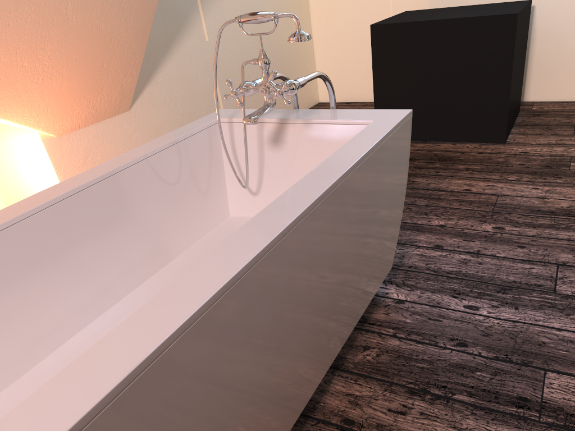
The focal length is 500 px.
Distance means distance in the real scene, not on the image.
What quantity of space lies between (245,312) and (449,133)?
2.82 metres

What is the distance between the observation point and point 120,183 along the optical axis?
1.52m

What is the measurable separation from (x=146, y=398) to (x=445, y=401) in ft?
3.25

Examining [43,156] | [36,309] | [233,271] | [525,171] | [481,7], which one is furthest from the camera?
[481,7]

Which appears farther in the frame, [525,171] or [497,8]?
[497,8]

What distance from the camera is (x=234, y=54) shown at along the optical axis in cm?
360

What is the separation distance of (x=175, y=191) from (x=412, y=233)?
1.12 metres

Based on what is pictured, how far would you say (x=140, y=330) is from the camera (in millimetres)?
754

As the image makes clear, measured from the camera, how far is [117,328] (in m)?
0.77

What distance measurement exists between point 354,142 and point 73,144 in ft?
5.45

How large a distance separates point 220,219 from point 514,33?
2148mm

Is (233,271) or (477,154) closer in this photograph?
(233,271)

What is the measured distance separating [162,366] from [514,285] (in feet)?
4.97

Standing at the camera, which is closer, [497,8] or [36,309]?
[36,309]

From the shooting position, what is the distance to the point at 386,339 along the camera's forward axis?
5.49ft

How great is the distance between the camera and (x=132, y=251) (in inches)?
62.5

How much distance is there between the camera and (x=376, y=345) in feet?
5.44

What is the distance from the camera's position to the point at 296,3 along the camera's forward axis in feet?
14.1

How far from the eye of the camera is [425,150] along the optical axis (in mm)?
3277

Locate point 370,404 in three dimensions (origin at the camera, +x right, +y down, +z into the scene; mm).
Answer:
(242, 492, 1447)

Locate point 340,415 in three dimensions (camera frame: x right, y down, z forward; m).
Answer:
(0.15, 0.52, 1.43)

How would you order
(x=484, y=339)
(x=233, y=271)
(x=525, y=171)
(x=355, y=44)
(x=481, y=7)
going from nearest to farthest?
(x=233, y=271) → (x=484, y=339) → (x=525, y=171) → (x=481, y=7) → (x=355, y=44)

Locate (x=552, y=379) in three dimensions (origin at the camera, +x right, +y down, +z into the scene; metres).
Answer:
(0.77, 0.42, 1.44)
